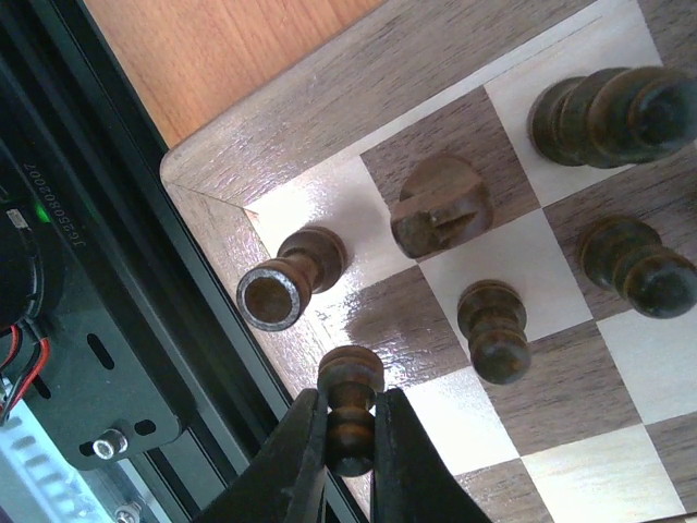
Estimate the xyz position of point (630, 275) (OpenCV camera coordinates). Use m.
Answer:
(0.049, 0.002, 0.073)

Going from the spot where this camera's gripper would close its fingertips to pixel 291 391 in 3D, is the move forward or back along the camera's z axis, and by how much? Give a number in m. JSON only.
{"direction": "forward", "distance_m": 0.028}

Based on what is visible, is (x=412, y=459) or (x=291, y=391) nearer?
(x=412, y=459)

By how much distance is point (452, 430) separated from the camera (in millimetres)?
115

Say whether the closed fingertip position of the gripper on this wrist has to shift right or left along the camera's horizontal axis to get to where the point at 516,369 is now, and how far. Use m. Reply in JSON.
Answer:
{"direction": "right", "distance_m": 0.030}

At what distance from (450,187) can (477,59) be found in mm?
39

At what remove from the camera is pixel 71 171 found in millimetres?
156

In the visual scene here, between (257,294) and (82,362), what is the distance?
0.125 m

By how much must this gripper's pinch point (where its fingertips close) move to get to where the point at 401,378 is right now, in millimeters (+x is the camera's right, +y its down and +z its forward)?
(13, -2, 19)

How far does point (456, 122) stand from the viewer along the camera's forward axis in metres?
0.093

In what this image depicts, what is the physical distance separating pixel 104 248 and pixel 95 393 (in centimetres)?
5.9

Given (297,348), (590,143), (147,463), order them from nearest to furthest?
(590,143) → (297,348) → (147,463)

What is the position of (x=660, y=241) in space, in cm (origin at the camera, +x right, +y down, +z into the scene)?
(6.2, -0.4, 8.3)

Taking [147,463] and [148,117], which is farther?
[147,463]

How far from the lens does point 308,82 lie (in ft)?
0.321

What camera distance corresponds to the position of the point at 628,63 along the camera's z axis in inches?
3.28

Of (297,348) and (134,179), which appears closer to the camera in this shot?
(297,348)

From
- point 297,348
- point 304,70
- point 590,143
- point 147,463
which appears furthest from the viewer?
point 147,463

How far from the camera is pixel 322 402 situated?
0.082 meters

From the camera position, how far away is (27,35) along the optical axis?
0.161m

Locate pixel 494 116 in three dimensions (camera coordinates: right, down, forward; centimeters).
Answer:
(3.1, -3.1, 9.1)

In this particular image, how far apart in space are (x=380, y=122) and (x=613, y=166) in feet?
0.164

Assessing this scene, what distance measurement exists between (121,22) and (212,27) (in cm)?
3.1

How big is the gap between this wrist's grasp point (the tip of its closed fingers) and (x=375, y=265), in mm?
35

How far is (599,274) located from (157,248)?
0.507 feet

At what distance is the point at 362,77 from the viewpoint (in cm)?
9.5

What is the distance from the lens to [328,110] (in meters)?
0.099
